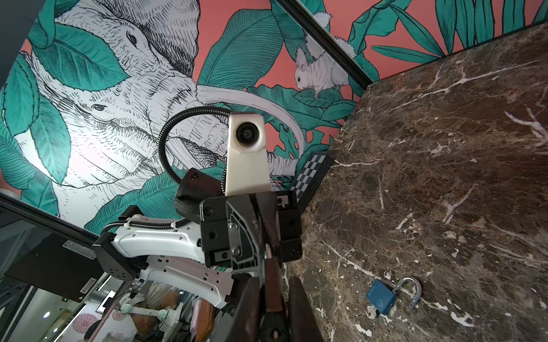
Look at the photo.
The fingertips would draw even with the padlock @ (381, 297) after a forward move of 12.7 cm.
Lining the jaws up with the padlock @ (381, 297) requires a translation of 17.6 cm to the right and 20.8 cm down.
